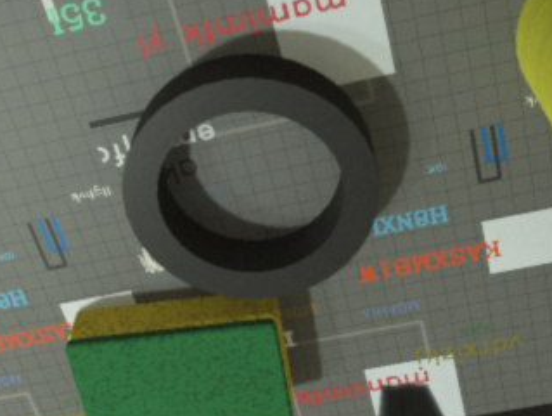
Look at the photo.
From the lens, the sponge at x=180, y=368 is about 41.5cm away.
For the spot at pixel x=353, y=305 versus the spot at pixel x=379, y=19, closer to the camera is the spot at pixel x=379, y=19.
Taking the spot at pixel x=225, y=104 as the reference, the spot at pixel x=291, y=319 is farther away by 8.6cm.
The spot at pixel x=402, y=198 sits 39.8cm from the camera.
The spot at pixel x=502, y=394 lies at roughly 45.8cm from the camera.
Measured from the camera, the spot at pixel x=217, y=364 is 41.3cm away.
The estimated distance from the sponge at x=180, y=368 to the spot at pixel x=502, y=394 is 16.0cm.
